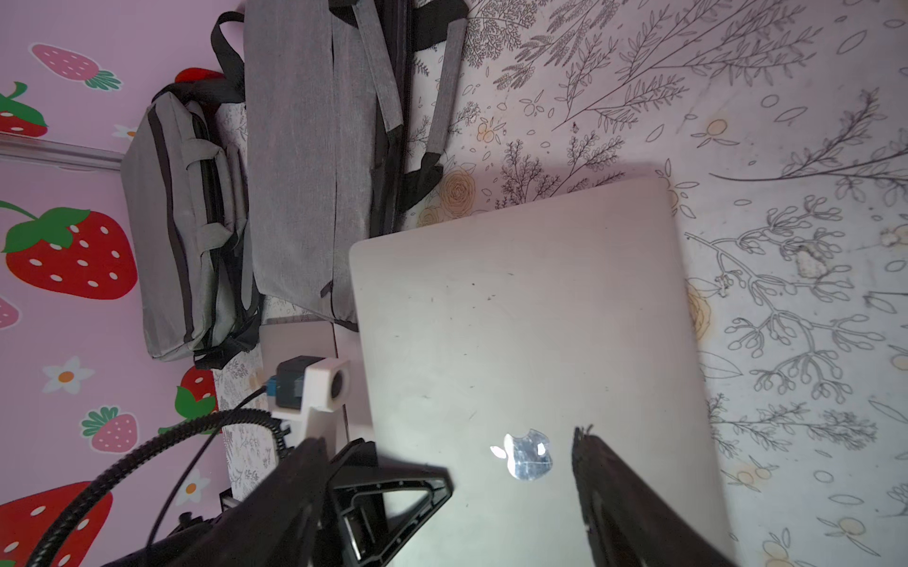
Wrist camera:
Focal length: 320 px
For alignment with the pale silver laptop at (525, 317), the direction of travel is right.
Projected onto the approach axis, the distance from the fingertips to the pale silver laptop at (525, 317) comes to 10.7 centimeters.
